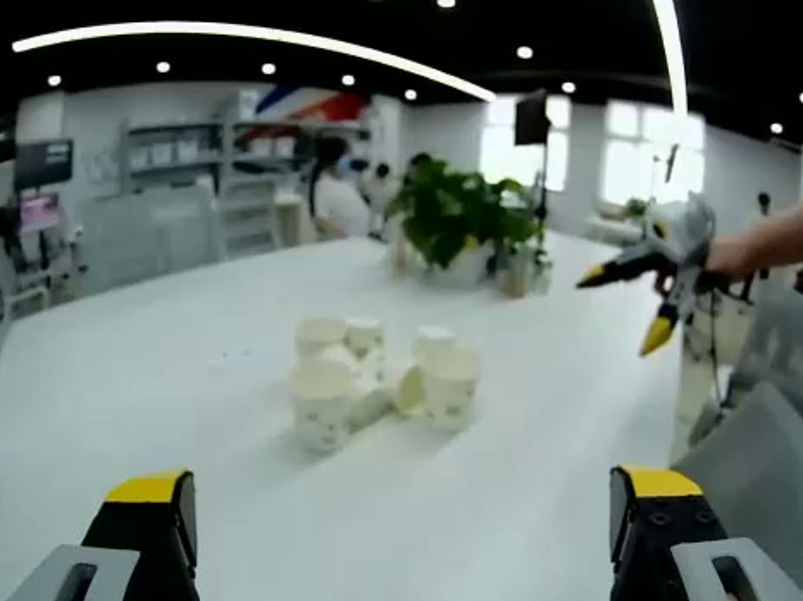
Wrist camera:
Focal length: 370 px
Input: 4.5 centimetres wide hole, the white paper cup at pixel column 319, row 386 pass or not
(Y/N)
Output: N
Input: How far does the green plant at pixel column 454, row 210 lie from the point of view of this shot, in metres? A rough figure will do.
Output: ~0.76 metres
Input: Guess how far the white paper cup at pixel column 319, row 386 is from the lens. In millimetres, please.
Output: ~355 millimetres
